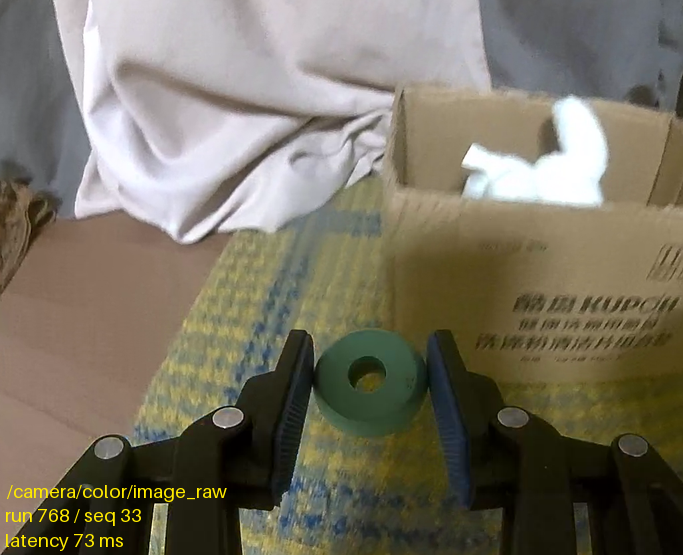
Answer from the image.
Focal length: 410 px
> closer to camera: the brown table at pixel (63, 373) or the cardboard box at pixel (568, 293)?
cardboard box
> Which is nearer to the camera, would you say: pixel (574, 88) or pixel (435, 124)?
pixel (435, 124)
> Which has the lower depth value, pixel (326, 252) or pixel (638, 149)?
pixel (638, 149)
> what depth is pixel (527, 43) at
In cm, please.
34.1
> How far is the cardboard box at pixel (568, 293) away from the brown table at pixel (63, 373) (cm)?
38.8
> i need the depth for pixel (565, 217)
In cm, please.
15.5
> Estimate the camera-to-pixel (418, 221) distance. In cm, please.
17.2
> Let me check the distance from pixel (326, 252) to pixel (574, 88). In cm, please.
30.5
